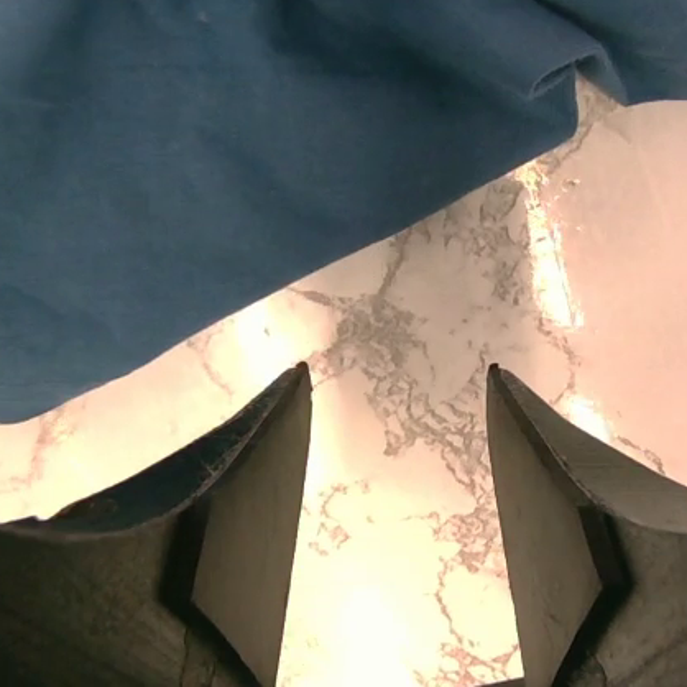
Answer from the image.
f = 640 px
Tell me the sideways offset of the dark teal t-shirt seen at <158, 104> relative to the end effector. Tell me briefly.
=> For the dark teal t-shirt seen at <158, 104>: 0.055 meters to the left.
how far till the fingertips are even with the dark teal t-shirt seen at <158, 104>
Tell me briefly.
=> I'd say 0.049 meters.
